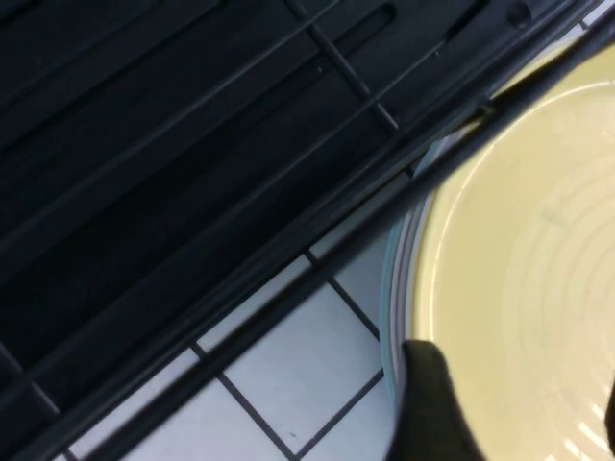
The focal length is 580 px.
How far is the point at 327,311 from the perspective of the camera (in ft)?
0.707

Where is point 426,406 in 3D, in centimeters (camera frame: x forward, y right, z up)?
(8.6, 1.8, -2.5)

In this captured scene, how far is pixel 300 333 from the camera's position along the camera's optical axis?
0.212 meters

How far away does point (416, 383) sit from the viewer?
0.304 ft

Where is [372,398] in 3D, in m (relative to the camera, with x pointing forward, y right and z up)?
(0.218, 0.026, -0.060)

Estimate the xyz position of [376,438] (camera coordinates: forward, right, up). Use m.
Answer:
(0.216, 0.028, -0.074)

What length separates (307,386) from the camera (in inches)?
8.27

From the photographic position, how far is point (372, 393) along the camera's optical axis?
0.218 m

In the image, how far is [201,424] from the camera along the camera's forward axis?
0.199 metres

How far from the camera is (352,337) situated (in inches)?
8.56

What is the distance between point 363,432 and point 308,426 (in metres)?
0.021

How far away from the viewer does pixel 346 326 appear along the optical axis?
0.712ft

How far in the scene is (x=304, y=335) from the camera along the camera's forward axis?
0.212 metres

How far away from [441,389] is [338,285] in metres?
0.128
